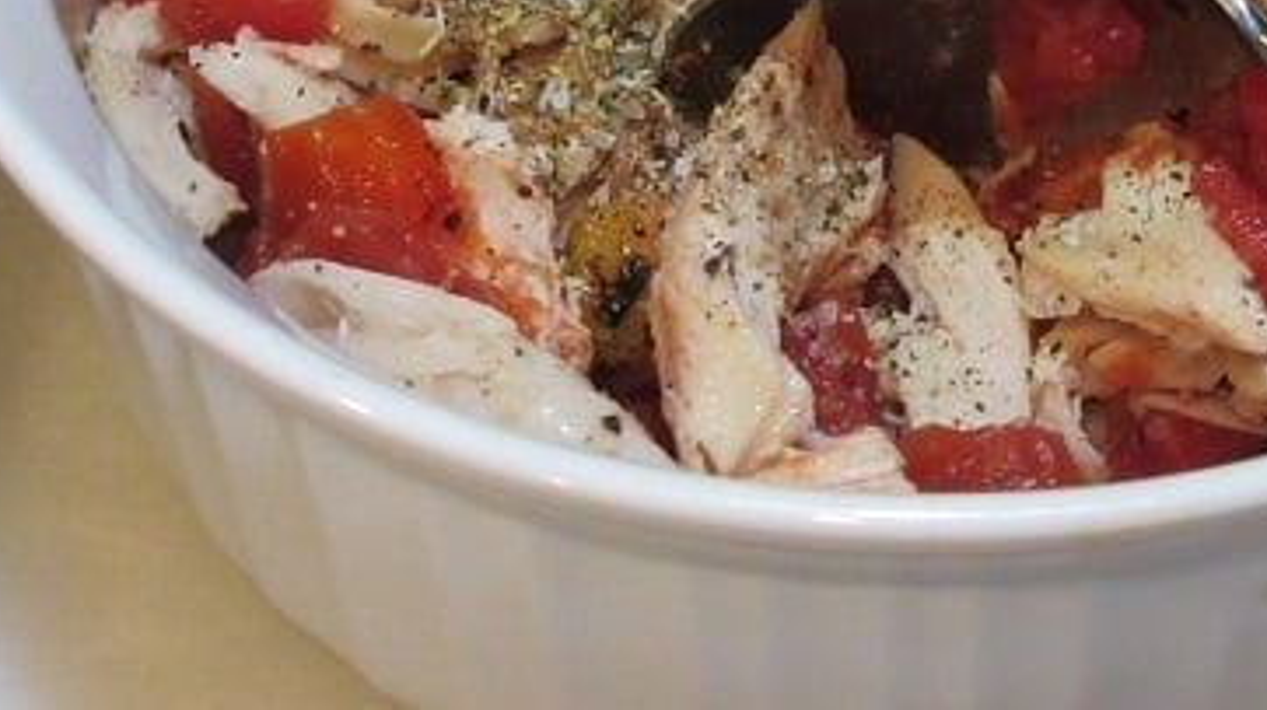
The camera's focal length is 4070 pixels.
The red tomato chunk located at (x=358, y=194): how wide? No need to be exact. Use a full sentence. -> To fit around the red tomato chunk located at (x=358, y=194), the fingers should spread 2 centimeters.
